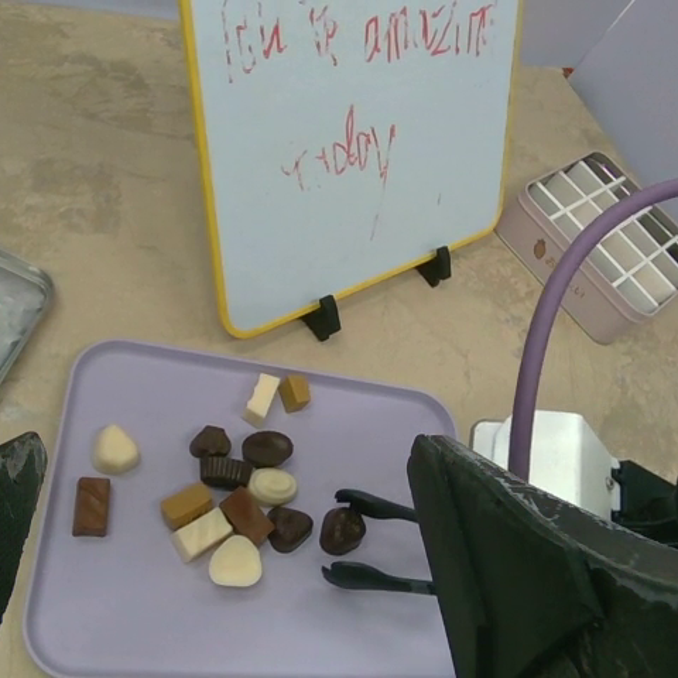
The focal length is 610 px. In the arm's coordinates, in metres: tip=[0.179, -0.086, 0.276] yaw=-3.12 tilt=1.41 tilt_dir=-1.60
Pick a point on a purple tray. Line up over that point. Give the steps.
Purple tray: pixel (132, 615)
Going straight down, the gripper lands at: (124, 614)
Error right in the picture ≈ 0.004 m
Error up in the picture ≈ 0.000 m
Picture right, in the arm's axes = (cos(yaw), sin(yaw)) = (cos(-3.12), sin(-3.12)) = (-1.000, -0.022)
Picture up, in the arm's axes = (-sin(yaw), cos(yaw)) = (0.022, -1.000)
Move = error right · picture right + error up · picture up = 0.004 · (-1.000, -0.022) + 0.000 · (0.022, -1.000) = (-0.004, 0.000) m
Goal = tip + move = (0.179, -0.086) + (-0.004, 0.000) = (0.175, -0.086) m
Length of the move = √((-0.004)² + 0.000²) = 0.004 m
Lined up before the move (within 0.02 m)? 0.004 < 0.02, so yes
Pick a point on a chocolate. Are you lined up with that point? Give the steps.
Chocolate: pixel (343, 528)
Going straight down, the gripper lands at: (124, 614)
Error right in the picture ≈ 0.135 m
Error up in the picture ≈ 0.057 m
Picture right, in the arm's axes = (cos(yaw), sin(yaw)) = (cos(-3.12), sin(-3.12)) = (-1.000, -0.022)
Picture up, in the arm's axes = (-sin(yaw), cos(yaw)) = (0.022, -1.000)
Move = error right · picture right + error up · picture up = 0.135 · (-1.000, -0.022) + 0.057 · (0.022, -1.000) = (-0.134, -0.060) m
Goal = tip + move = (0.179, -0.086) + (-0.134, -0.060) = (0.045, -0.146) m
Length of the move = √((-0.134)² + (-0.060)²) = 0.147 m
Lined up (within 0.02 m)? 0.147 ≥ 0.02, so no
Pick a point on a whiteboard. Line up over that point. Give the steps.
Whiteboard: pixel (352, 92)
Going straight down, the gripper lands at: (124, 614)
Error right in the picture ≈ 0.105 m
Error up in the picture ≈ 0.338 m
Picture right, in the arm's axes = (cos(yaw), sin(yaw)) = (cos(-3.12), sin(-3.12)) = (-1.000, -0.022)
Picture up, in the arm's axes = (-sin(yaw), cos(yaw)) = (0.022, -1.000)
Move = error right · picture right + error up · picture up = 0.105 · (-1.000, -0.022) + 0.338 · (0.022, -1.000) = (-0.098, -0.340) m
Goal = tip + move = (0.179, -0.086) + (-0.098, -0.340) = (0.081, -0.426) m
Length of the move = √((-0.098)² + (-0.340)²) = 0.354 m
Lined up before the move (within 0.02 m)? 0.354 ≥ 0.02, so no
